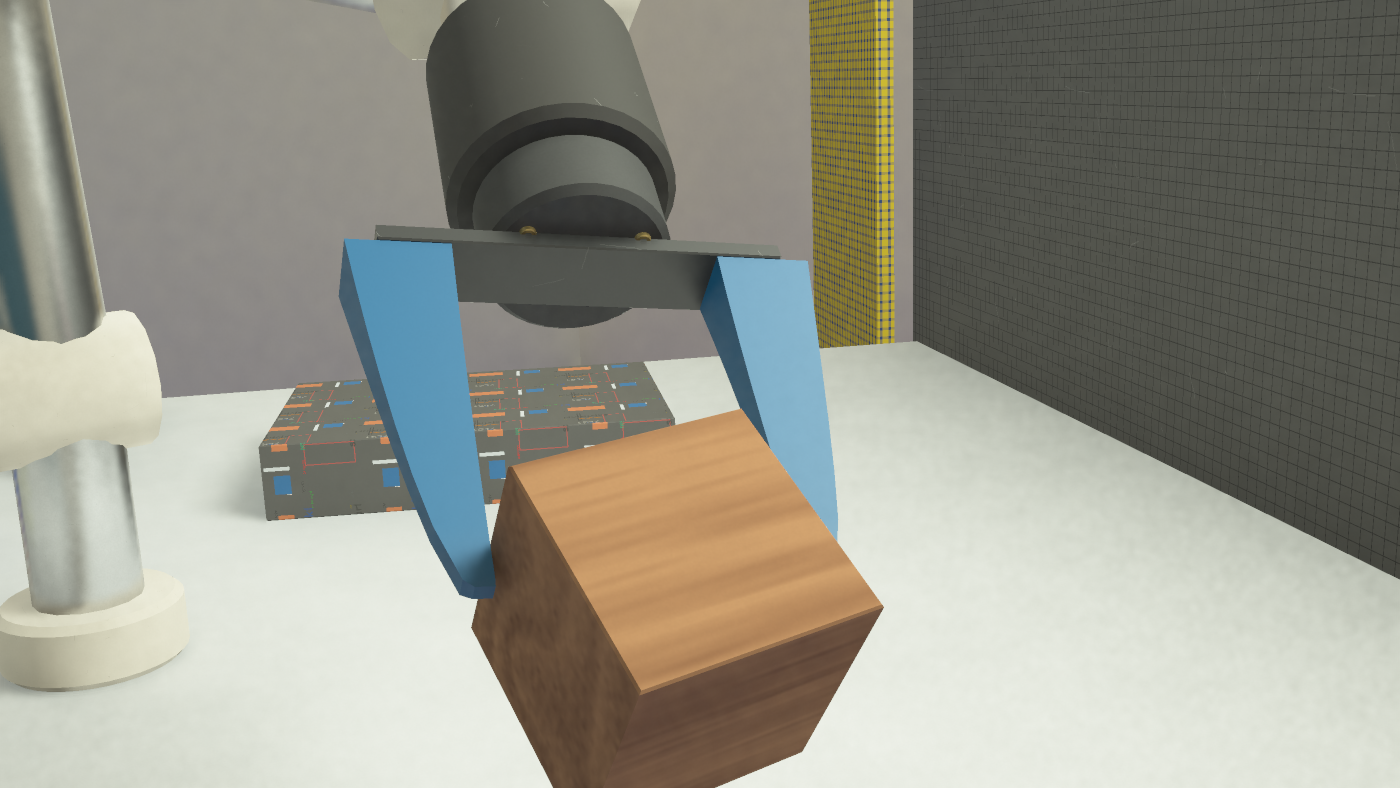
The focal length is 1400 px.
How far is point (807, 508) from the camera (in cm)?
32.1
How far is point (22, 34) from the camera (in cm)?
68.2
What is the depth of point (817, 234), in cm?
276.5
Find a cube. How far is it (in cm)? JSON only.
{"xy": [668, 608], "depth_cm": 29.1}
